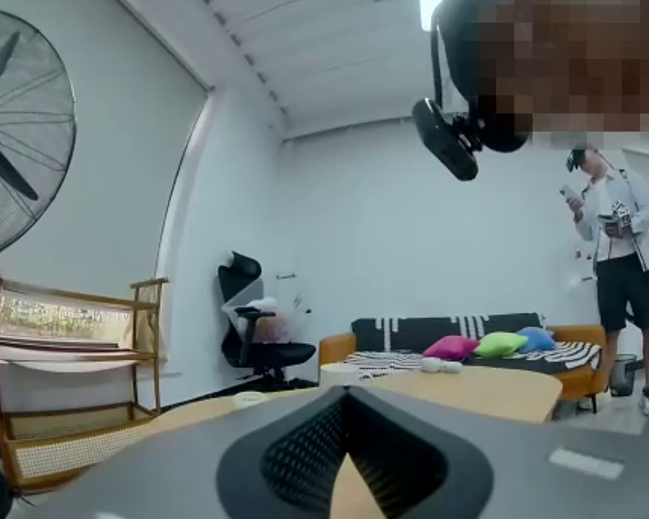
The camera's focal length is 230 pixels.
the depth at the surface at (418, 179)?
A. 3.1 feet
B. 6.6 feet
B
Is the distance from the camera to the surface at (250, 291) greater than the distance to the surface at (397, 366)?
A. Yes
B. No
A
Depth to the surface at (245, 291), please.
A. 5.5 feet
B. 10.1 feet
A
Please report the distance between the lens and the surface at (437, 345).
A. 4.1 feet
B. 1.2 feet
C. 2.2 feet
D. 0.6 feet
A
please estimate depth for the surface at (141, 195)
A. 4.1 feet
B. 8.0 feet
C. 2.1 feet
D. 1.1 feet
A
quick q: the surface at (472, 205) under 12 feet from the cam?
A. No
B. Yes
B
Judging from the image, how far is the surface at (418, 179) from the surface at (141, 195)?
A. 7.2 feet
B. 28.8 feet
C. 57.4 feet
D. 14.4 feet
A
